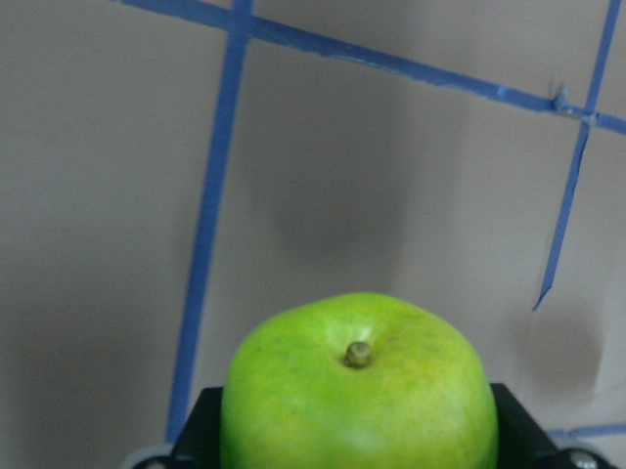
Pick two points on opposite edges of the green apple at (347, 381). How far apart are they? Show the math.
True size: about 8.2 cm
Endpoints: (226, 381), (487, 381)
Size in pixels = 487 - 226 = 261 px
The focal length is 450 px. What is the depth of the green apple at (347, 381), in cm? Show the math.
Depth = focal length * true size / size in pixels = 450 * 8.2 / 261 = 14.1 cm
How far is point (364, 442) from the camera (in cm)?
11.5
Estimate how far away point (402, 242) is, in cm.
27.0
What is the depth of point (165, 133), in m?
0.217
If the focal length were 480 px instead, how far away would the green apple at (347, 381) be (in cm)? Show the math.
Depth = focal length * true size / size in pixels = 480 * 8.2 / 261 = 15.1 cm
